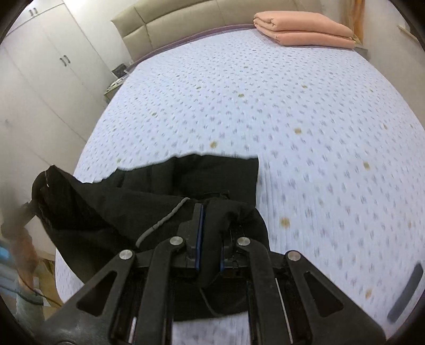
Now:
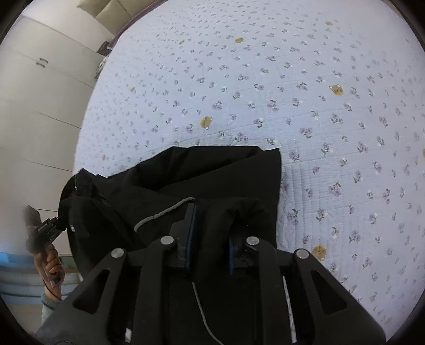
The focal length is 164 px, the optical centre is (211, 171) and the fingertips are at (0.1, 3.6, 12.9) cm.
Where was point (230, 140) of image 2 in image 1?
[229, 155]
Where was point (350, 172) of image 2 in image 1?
[303, 182]
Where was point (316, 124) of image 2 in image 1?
[281, 150]
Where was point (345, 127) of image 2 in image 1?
[300, 152]
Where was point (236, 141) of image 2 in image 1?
[232, 156]
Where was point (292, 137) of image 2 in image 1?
[266, 157]
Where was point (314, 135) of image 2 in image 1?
[279, 156]
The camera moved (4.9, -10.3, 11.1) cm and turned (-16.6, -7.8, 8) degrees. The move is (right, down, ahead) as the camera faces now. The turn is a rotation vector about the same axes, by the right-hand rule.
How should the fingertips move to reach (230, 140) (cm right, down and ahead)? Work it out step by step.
Match in image 1: (229, 155)
Lens distortion: small
With the camera's turn undone = (229, 155) rotated by (16.6, 7.8, -8) degrees = (248, 99)
Parallax in y = 99 - 140 = -41 px
Pixels from centre = 99 - 171 = -72 px
Depth = (focal length * move down - pixels from centre * move ahead) / parallax = (164 * (-10.3) - (-72) * 11.1) / (-41) = (-1689.2 - (-799.2)) / (-41) = -890 / (-41) = 21.7 cm
Right of the camera ~ 2.7 cm
Down from the camera ~ -4.2 cm
Offset = (right, down, depth) - fingertips = (2.7, -4.2, 21.7) - (0.1, 3.6, 12.9) = (2.6, -7.8, 8.8) cm
Between the fingers? no
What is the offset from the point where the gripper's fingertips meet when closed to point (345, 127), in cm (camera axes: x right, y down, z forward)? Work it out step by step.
Match in image 1: (300, 152)
Lens distortion: too large to triangulate
Depth ~ 15.4 cm
Right of the camera ~ 17.7 cm
Down from the camera ~ -5.8 cm
Offset = (right, down, depth) - fingertips = (17.7, -5.8, 15.4) - (0.1, 3.6, 12.9) = (17.6, -9.4, 2.5) cm
Between the fingers? no
